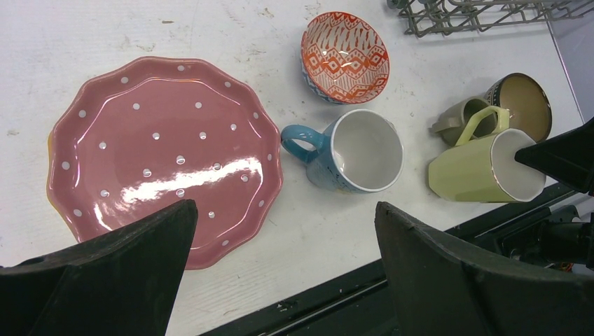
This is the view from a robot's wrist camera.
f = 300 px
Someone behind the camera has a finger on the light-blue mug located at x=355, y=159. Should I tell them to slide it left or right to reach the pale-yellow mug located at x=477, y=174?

right

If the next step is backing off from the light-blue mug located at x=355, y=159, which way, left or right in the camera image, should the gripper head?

left

